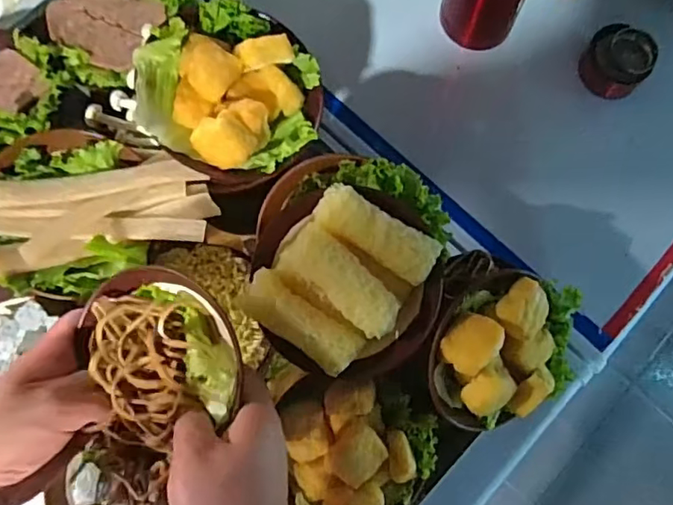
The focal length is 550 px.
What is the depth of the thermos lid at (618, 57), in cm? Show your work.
Endpoints: (640, 29), (595, 96)
Actual span: about 8.3 cm
Span in pixels = sqrt((640 - 595)^2 + (96 - 29)^2) = 81 px
Distance = focal length * actual span / span in pixels = 550 * 8.3 / 81 = 56.4 cm
